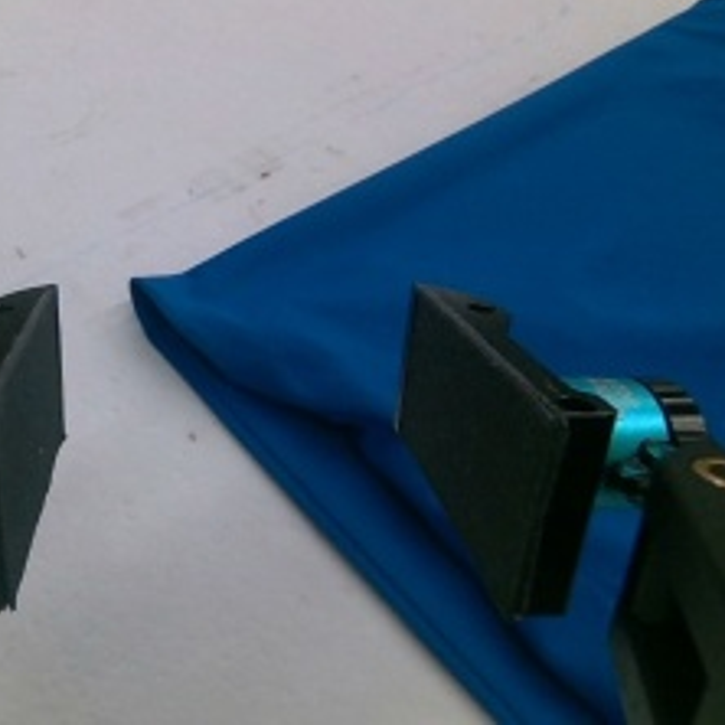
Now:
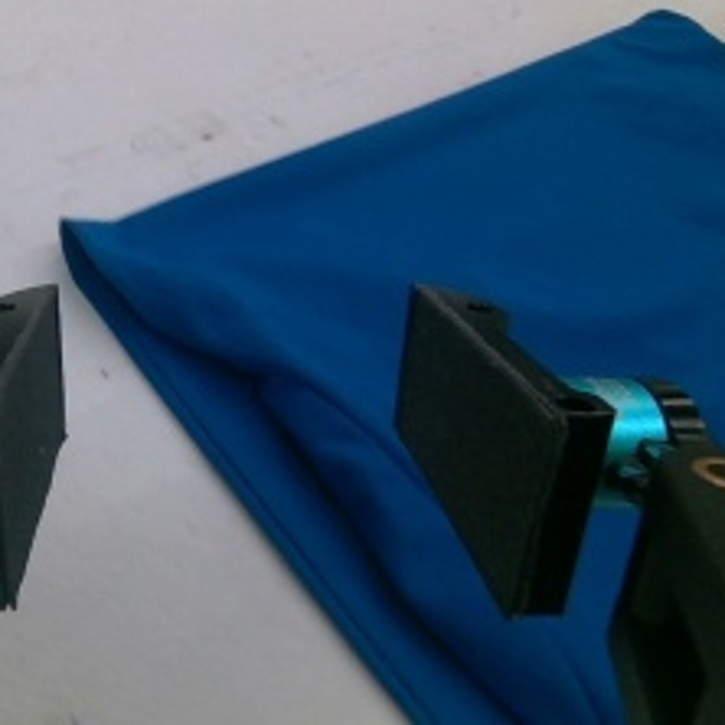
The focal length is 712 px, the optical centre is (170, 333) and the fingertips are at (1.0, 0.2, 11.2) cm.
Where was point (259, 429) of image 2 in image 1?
[361, 484]
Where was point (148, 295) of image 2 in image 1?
[228, 350]
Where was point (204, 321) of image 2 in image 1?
[290, 373]
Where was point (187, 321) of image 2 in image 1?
[273, 375]
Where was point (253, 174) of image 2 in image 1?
[318, 210]
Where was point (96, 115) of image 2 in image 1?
[149, 164]
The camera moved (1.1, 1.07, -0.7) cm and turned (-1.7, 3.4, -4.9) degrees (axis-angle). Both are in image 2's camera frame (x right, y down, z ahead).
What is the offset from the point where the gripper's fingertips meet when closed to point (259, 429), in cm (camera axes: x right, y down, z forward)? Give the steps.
Same point in image 1: (361, 484)
Lens distortion: small
With the camera's turn undone = (361, 484) rotated by (1.7, -3.4, 4.9) degrees = (303, 474)
Disparity in y = 474 - 429 = 45 px
Pixels from centre = 474 - 333 = 141 px
Depth = (focal length × move down - pixels from centre × move ahead) / disparity = (712 × 1.07 - 141 × (-0.7)) / 45 = (761.84 - (-98.7)) / 45 = 860.54 / 45 = 19.1 cm
Right of the camera = (x - centre x) × depth / focal length = (259 - 170) × 19.1 / 712 = 2.4 cm
Down from the camera = (y - centre y) × depth / focal length = (429 - 333) × 19.1 / 712 = 2.6 cm
From the fingertips = (right, down, depth) - fingertips = (2.4, 2.6, 19.1) - (1.0, 0.2, 11.2) = (1.4, 2.4, 7.9) cm
If I closed now, would that point be between the fingertips? no
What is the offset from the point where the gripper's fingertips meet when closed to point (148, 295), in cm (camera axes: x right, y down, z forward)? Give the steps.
Same point in image 1: (228, 350)
Lens distortion: small
With the camera's turn undone = (228, 350) rotated by (1.7, -3.4, 4.9) degrees = (185, 332)
Disparity in x = 185 - 148 = 37 px
Pixels from centre = 185 - 170 = 15 px
Depth = (focal length × move right - pixels from centre × move ahead) / disparity = (712 × 1.1 - 15 × (-0.7)) / 37 = (783.2 - (-10.5)) / 37 = 793.7 / 37 = 21.5 cm
Right of the camera = (x - centre x) × depth / focal length = (148 - 170) × 21.5 / 712 = -0.7 cm
Down from the camera = (y - centre y) × depth / focal length = (295 - 333) × 21.5 / 712 = -1.1 cm
From the fingertips = (right, down, depth) - fingertips = (-0.7, -1.1, 21.5) - (1.0, 0.2, 11.2) = (-1.7, -1.3, 10.3) cm
If I closed now, would that point be between the fingertips? no
